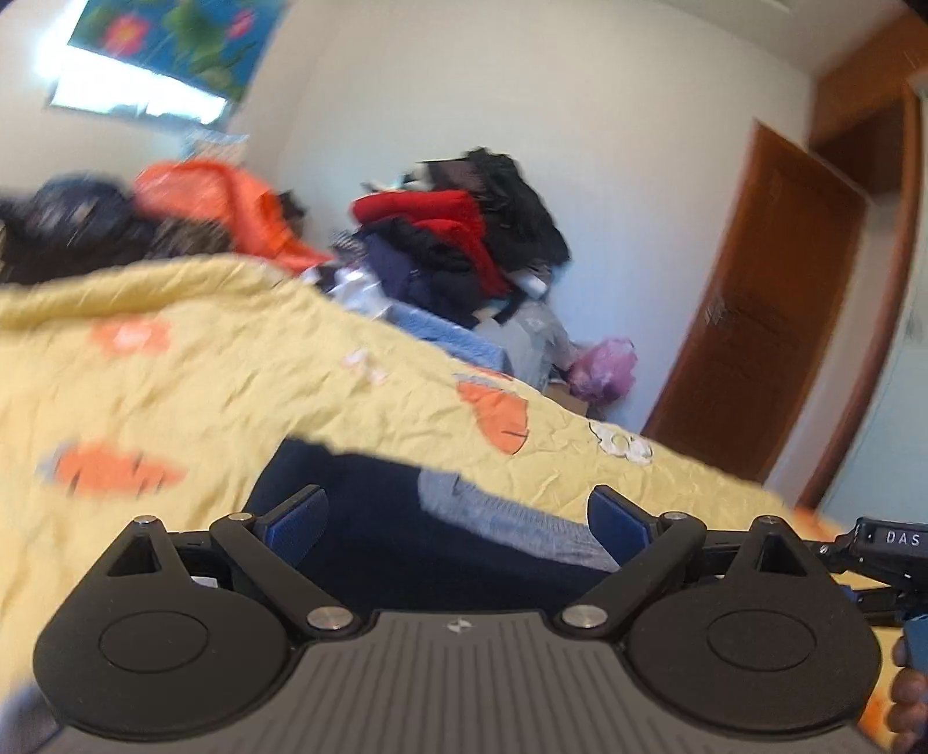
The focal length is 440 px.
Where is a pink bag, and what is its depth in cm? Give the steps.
Pixel: (603, 366)
Edge pixels: (589, 346), (618, 400)
Apparent size = √((618 - 589)² + (400 - 346)²) = 61 px
Physical size ≈ 29.2 cm
Distance from the camera = focal length × physical size / apparent size = 440 × 29.2 / 61 = 210.6 cm
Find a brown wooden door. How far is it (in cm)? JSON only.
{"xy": [754, 325], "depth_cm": 194.7}
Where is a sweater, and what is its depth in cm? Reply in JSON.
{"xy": [371, 522], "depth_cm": 24.2}
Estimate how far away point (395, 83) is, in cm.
211.6
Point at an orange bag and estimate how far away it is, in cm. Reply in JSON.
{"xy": [214, 198], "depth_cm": 68.9}
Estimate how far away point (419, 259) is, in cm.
152.3
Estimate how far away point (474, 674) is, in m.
0.048
